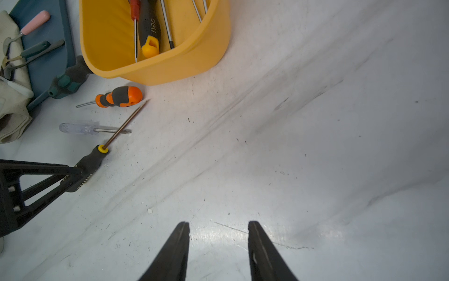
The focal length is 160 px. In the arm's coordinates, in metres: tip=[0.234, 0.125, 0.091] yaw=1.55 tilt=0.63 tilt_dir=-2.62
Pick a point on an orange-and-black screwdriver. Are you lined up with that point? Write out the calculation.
Orange-and-black screwdriver: pixel (125, 96)
Spot straight below the gripper: (245, 196)
Error right in the picture: about -0.148 m
Error up in the picture: about 0.110 m
Picture right, in the arm's axes = (cos(yaw), sin(yaw)) = (cos(1.55), sin(1.55)) = (0.021, 1.000)
Picture up, in the arm's axes = (-sin(yaw), cos(yaw)) = (-1.000, 0.021)
Move = error right * picture right + error up * picture up = -0.148 * (0.021, 1.000) + 0.110 * (-1.000, 0.021) = (-0.113, -0.146) m
Target = tip + move = (0.234, 0.125) + (-0.113, -0.146) = (0.121, -0.021) m
Length of the move = sqrt((-0.113)^2 + (-0.146)^2) = 0.185 m
Lined up (within 0.02 m)? 0.185 >= 0.02, so no
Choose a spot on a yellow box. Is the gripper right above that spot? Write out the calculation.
Yellow box: pixel (106, 24)
Spot straight below the gripper: (245, 196)
Error right in the picture: about -0.158 m
Error up in the picture: about 0.187 m
Picture right, in the arm's axes = (cos(yaw), sin(yaw)) = (cos(1.55), sin(1.55)) = (0.021, 1.000)
Picture up, in the arm's axes = (-sin(yaw), cos(yaw)) = (-1.000, 0.021)
Move = error right * picture right + error up * picture up = -0.158 * (0.021, 1.000) + 0.187 * (-1.000, 0.021) = (-0.190, -0.154) m
Target = tip + move = (0.234, 0.125) + (-0.190, -0.154) = (0.044, -0.029) m
Length of the move = sqrt((-0.190)^2 + (-0.154)^2) = 0.245 m
Lined up (within 0.02 m)? 0.245 >= 0.02, so no
